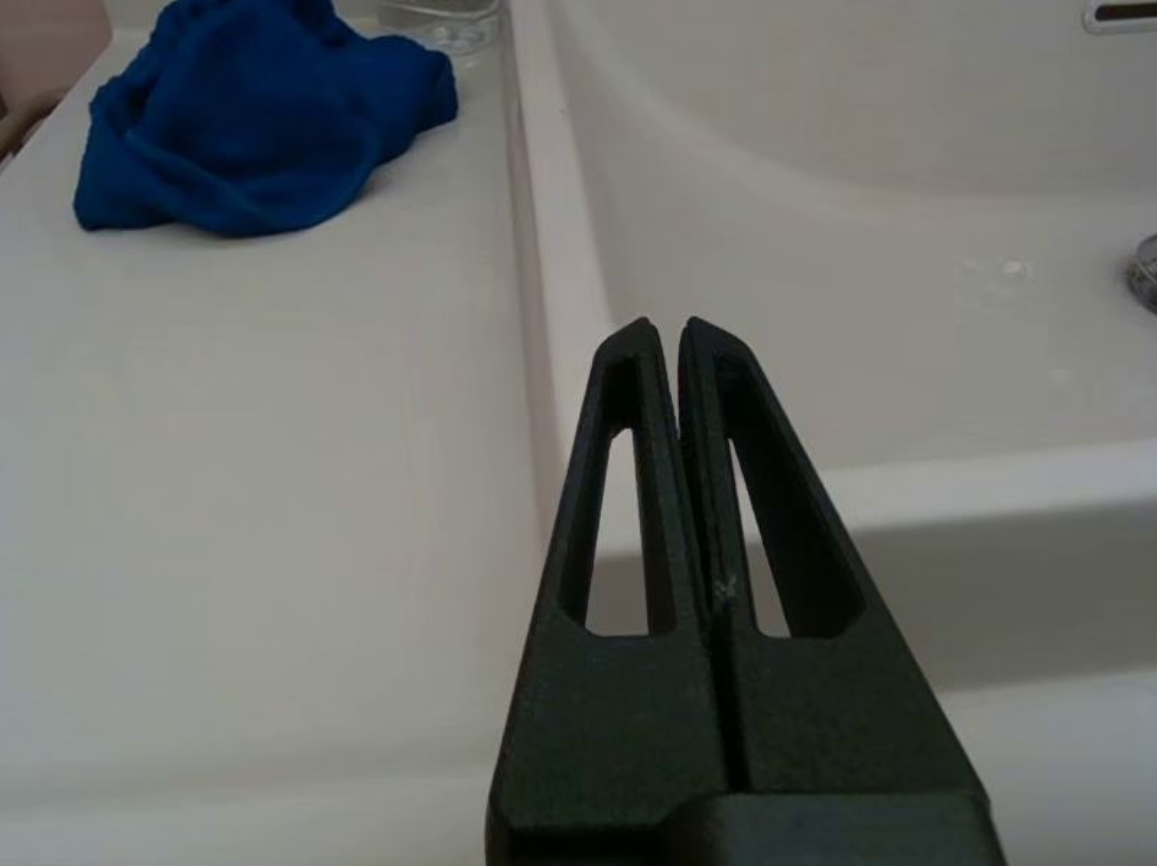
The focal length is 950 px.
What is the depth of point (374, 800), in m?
0.187
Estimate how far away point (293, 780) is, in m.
0.191
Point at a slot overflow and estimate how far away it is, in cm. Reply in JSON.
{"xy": [1151, 10], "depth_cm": 45.0}
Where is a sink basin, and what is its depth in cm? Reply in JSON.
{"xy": [961, 149], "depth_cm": 46.8}
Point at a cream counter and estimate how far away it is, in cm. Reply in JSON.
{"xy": [96, 482], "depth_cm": 25.6}
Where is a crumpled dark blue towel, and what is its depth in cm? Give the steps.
Location: (247, 93)
Edges: (149, 37), (340, 211)
Size in pixels = √((340 − 149)² + (211 − 37)²) = 258 px
True size ≈ 9.4 cm
Distance = focal length × true size / size in pixels = 950 × 9.4 / 258 = 34.6 cm
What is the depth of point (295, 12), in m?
0.368
